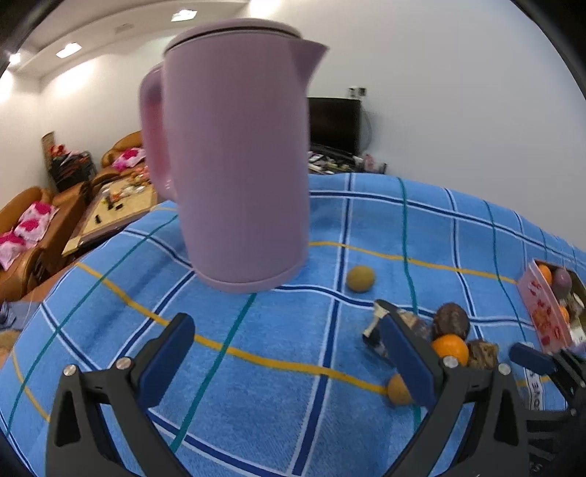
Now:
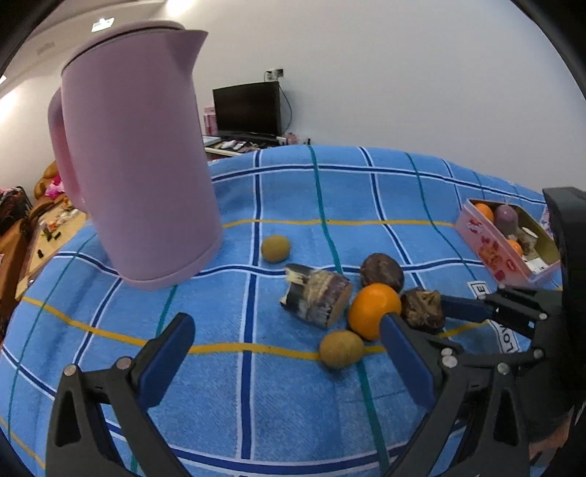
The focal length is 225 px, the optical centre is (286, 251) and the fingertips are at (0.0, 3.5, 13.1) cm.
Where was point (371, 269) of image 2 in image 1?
[444, 319]
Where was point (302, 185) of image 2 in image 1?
[390, 218]
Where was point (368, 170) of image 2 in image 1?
[451, 214]
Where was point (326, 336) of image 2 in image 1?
[396, 374]
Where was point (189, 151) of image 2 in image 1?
[293, 161]
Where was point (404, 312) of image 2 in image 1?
[469, 360]
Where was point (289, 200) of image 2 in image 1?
[375, 231]
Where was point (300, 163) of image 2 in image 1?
[390, 195]
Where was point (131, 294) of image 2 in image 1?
[203, 291]
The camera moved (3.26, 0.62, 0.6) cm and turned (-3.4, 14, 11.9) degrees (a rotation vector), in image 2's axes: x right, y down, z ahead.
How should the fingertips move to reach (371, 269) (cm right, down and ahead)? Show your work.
Match in image 1: (444, 319)
Lens distortion: too large to triangulate
Depth: about 17.1 cm
Right of the camera: about 6.9 cm
Down from the camera: about 1.5 cm
From the fingertips = (right, down, depth) - fingertips = (6.9, 1.5, 17.1) - (0.0, 3.5, 13.1) = (6.9, -2.0, 4.0) cm
Would closing now pinch that exact spot? no
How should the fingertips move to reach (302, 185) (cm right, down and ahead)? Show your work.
Match in image 1: (390, 218)
Lens distortion: too large to triangulate
Depth: about 27.3 cm
Right of the camera: about 2.0 cm
Down from the camera: about -8.2 cm
From the fingertips = (right, down, depth) - fingertips = (2.0, -8.2, 27.3) - (0.0, 3.5, 13.1) = (2.0, -11.7, 14.2) cm
Would closing now pinch that exact spot? no
